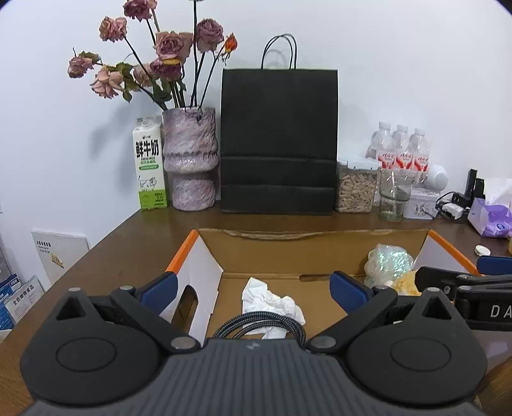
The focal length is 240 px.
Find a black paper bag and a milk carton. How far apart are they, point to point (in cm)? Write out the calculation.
Black paper bag: pixel (278, 140), depth ≈ 48.2 cm
Milk carton: pixel (150, 165), depth ≈ 52.9 cm
Offset across the image ≈ 30.1 cm
Depth offset = 52.9 − 48.2 = 4.7 cm
Total distance = √(offset across the image² + depth offset²) = √(30.1² + 4.7²) = 30.5 cm
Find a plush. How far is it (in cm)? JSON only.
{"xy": [404, 285], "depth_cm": 20.6}
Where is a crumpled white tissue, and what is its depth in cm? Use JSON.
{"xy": [271, 302], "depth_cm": 23.1}
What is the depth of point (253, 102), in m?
0.461
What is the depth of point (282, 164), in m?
0.496
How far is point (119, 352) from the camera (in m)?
0.048
